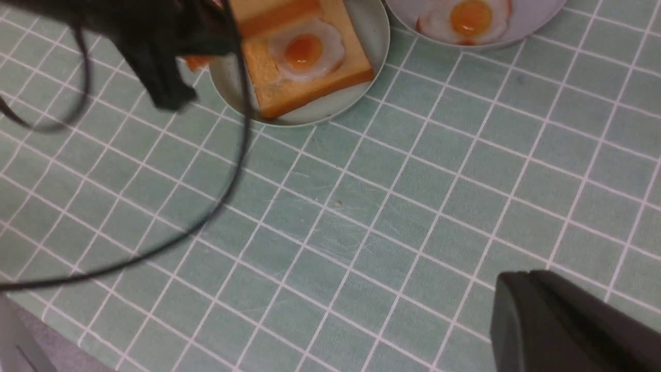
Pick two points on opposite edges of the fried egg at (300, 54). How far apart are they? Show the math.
Actual size ≈ 6.9 cm
Edge pixels: (276, 63), (341, 39)
Size in the image = √((341 - 276)² + (63 - 39)²) = 69 px
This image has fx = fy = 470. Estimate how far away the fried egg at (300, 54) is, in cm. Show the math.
Distance = focal length · actual size / size in the image = 470 · 6.9 / 69 = 47.0 cm
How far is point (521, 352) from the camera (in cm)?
8.4
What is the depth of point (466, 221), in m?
0.409
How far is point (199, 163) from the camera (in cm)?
47.3
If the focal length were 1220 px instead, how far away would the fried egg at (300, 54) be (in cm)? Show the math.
Distance = focal length · actual size / size in the image = 1220 · 6.9 / 69 = 122.0 cm
